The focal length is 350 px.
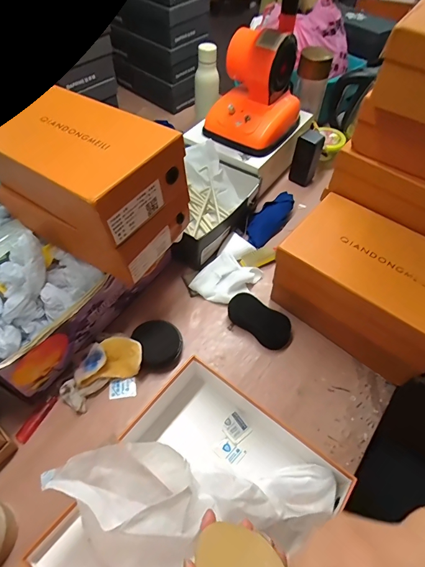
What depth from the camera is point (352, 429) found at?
1.906 feet

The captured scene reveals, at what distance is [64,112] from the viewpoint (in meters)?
0.538

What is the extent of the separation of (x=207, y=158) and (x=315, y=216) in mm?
353

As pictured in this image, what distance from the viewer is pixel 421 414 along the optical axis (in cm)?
118.0

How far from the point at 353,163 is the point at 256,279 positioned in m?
0.291

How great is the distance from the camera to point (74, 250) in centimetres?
58.8

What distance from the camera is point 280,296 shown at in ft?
2.278

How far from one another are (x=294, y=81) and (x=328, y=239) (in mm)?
555

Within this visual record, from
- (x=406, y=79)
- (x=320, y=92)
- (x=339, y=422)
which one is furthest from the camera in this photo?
(x=320, y=92)

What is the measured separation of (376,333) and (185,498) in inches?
14.44

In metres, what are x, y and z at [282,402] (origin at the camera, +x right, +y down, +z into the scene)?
(0.120, 0.203, 0.603)

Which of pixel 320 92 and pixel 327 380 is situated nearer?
pixel 327 380

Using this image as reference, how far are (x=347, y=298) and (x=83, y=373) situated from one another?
0.445 meters

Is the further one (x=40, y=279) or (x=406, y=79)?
(x=40, y=279)

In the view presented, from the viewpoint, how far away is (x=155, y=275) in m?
0.737

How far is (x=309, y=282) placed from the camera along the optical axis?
0.588 meters

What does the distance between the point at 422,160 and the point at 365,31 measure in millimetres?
782

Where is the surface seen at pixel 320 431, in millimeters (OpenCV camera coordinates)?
(178, 243, 581)

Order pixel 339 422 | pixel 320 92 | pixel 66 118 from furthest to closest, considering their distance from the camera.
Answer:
pixel 320 92 → pixel 339 422 → pixel 66 118

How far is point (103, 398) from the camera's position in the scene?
0.604m

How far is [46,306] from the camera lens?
57.8 cm

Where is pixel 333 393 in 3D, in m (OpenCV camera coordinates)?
(0.212, 0.192, 0.618)

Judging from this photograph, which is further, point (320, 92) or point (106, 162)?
point (320, 92)
